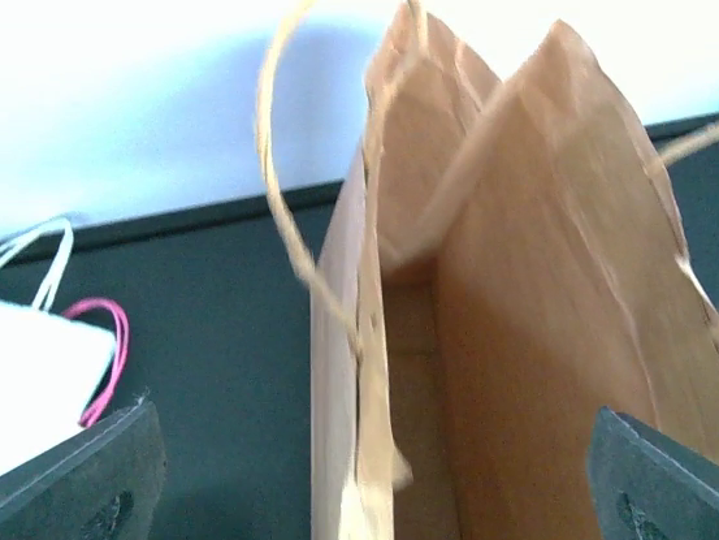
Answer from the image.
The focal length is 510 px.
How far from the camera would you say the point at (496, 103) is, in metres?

0.266 metres

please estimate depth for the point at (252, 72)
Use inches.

15.4 inches

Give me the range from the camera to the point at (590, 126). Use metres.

0.232 metres

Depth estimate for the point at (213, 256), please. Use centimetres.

49.5 centimetres

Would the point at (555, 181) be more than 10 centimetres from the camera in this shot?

yes

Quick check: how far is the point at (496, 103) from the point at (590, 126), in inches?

2.1 inches

